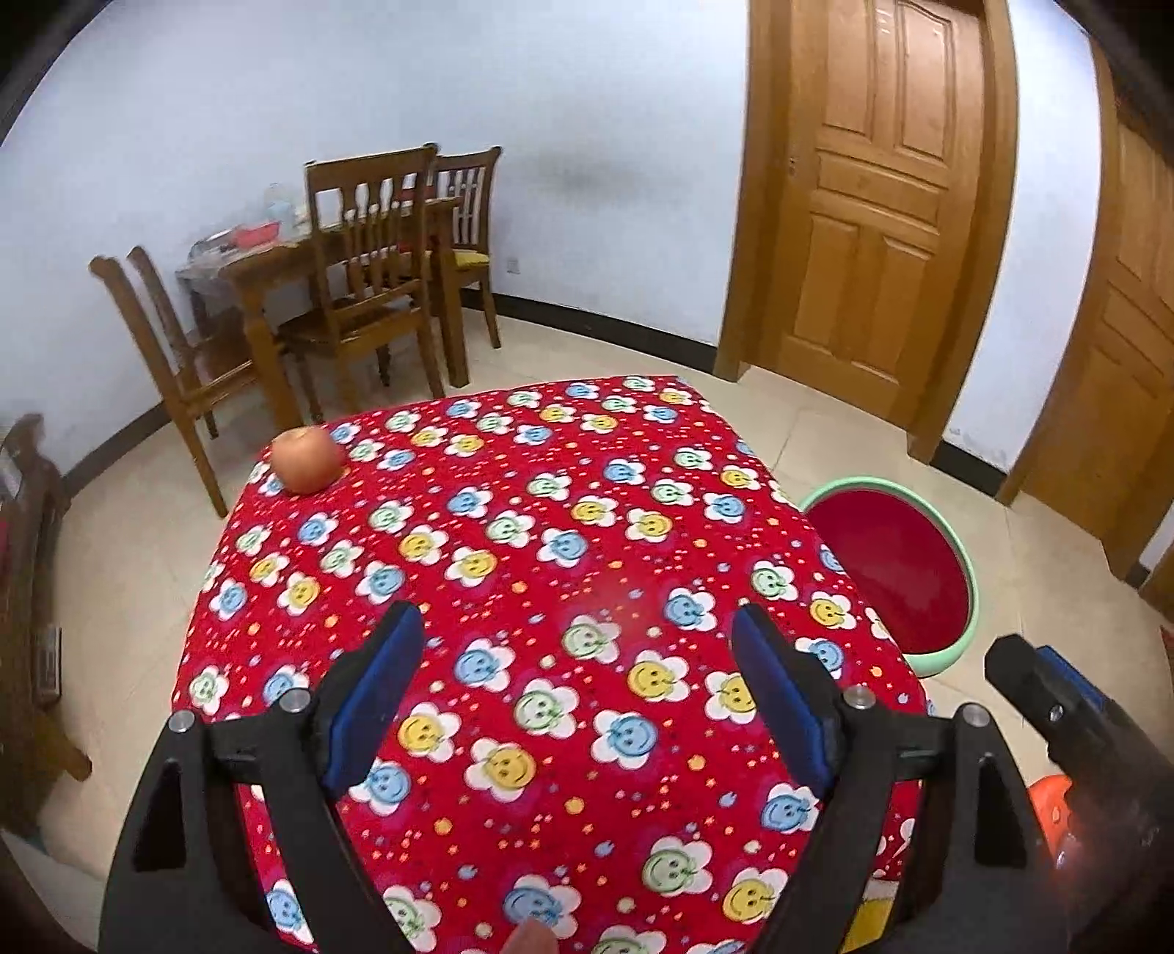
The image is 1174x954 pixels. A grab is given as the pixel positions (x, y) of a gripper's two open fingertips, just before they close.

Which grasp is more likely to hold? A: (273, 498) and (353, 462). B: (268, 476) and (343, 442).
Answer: B

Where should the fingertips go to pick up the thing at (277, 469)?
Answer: [[271, 480], [341, 440]]

